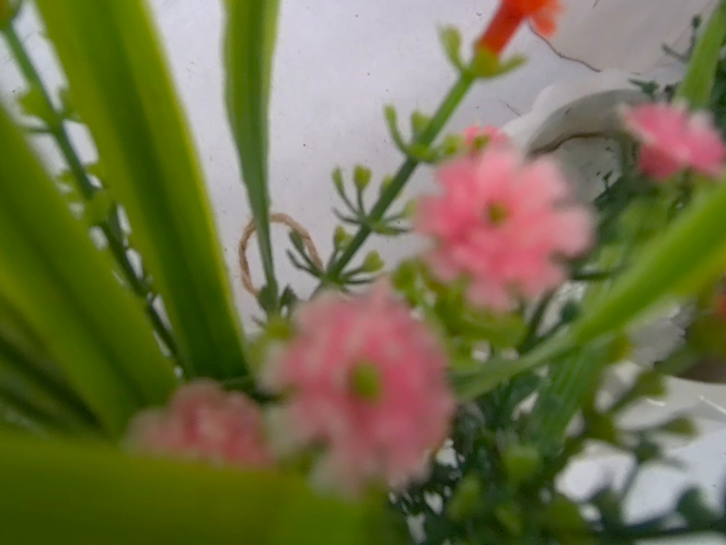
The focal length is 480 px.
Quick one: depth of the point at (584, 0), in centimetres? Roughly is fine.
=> 21 centimetres.
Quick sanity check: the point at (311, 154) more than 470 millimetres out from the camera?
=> No.
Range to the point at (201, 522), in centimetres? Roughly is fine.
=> 4 centimetres.
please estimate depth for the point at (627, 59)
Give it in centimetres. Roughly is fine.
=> 23 centimetres.
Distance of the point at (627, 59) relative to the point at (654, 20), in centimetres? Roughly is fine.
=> 2 centimetres.
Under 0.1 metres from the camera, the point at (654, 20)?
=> No.
